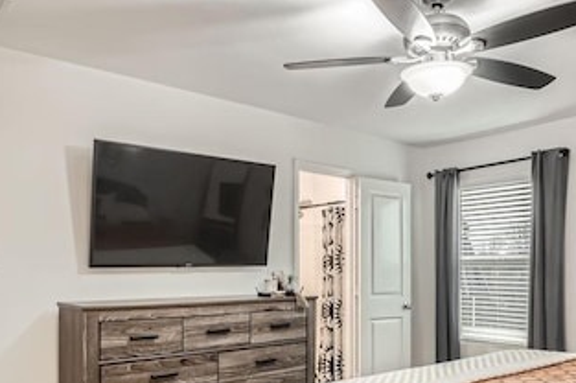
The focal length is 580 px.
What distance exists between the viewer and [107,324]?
9.70ft

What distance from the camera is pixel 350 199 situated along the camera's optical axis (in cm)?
497

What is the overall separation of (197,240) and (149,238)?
0.34m

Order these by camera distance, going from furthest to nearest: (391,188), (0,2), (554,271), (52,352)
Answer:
(391,188), (554,271), (52,352), (0,2)

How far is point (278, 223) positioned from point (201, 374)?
1.46 m

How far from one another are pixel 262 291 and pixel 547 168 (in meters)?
2.37

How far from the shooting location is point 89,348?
9.46 ft

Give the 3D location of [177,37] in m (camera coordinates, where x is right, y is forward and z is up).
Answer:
(-0.55, 3.10, 0.76)

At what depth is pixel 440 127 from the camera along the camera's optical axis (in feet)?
15.7

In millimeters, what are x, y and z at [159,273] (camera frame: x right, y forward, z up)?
(-830, 3733, -542)

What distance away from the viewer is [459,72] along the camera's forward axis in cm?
242

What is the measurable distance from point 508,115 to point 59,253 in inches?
127

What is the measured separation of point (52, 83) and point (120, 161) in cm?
55

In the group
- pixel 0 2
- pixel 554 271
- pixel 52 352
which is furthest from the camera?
pixel 554 271

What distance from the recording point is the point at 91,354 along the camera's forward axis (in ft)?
9.47

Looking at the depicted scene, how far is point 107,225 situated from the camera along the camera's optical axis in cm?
346

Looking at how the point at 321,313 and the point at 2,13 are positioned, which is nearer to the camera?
the point at 2,13

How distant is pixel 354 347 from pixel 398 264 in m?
0.85

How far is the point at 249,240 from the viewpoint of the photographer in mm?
4112

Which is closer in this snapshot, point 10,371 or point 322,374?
point 10,371

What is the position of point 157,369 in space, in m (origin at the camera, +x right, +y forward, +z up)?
(-0.71, 3.08, -0.98)

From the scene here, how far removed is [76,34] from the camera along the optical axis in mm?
3073

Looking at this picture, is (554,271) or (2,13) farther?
(554,271)
